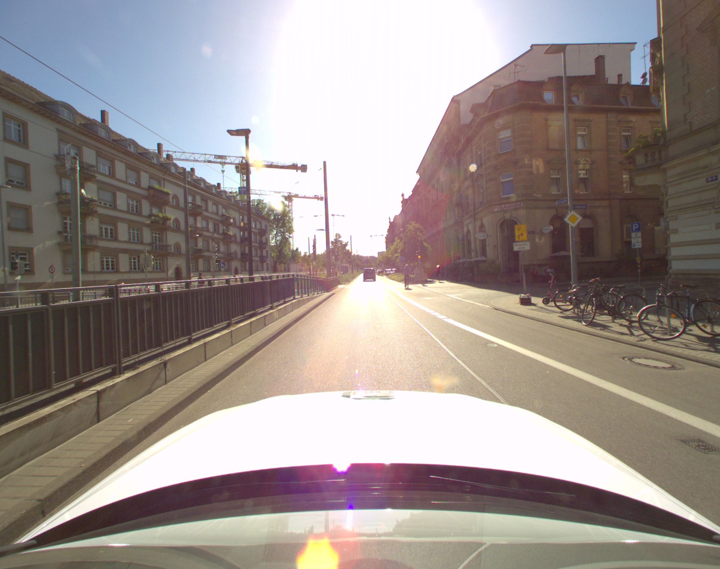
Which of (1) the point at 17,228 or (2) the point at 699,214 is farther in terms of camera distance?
(1) the point at 17,228

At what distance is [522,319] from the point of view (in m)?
9.15

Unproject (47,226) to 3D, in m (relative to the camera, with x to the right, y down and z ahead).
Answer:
(-24.96, -4.64, 25.68)

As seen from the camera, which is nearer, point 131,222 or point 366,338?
point 366,338

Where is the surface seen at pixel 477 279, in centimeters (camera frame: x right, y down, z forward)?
(935, -41, 2520)

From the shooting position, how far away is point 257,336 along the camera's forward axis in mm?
6942

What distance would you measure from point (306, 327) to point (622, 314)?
8051 mm

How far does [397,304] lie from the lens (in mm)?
13555

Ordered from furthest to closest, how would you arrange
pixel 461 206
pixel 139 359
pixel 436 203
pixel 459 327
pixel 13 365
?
pixel 436 203 → pixel 461 206 → pixel 459 327 → pixel 139 359 → pixel 13 365

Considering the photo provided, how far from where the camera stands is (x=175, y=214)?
42.5 meters

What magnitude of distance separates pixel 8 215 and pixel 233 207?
39098 millimetres

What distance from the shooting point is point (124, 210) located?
33.7m

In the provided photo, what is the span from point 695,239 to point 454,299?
323 inches

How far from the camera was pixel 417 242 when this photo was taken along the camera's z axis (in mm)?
39959

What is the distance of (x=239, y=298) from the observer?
685 centimetres

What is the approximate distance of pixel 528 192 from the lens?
23635 millimetres

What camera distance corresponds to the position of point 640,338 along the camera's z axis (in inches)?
251

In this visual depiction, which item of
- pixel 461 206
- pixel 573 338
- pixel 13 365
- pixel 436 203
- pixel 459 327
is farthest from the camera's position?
pixel 436 203

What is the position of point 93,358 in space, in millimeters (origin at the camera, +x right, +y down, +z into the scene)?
(-2620, 709, 3218)

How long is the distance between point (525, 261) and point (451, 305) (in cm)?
1460

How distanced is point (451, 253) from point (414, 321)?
3300cm

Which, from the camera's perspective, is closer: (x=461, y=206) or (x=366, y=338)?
(x=366, y=338)

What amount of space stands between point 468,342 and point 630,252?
2573 centimetres
